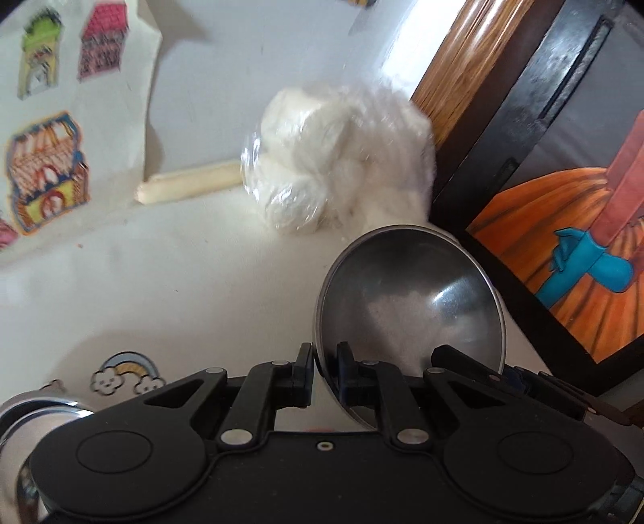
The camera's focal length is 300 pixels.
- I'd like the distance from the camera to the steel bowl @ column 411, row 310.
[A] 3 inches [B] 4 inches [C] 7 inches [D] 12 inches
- [C] 7 inches
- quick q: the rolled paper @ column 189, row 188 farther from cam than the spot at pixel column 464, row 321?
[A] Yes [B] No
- [A] Yes
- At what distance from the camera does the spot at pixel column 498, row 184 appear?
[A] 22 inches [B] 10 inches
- [A] 22 inches
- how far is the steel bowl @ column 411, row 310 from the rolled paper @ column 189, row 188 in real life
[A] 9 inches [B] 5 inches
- [A] 9 inches
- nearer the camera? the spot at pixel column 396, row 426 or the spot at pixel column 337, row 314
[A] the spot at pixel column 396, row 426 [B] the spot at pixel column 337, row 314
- [A] the spot at pixel column 396, row 426
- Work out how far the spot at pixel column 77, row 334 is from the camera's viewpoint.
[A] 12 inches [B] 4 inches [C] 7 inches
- [C] 7 inches
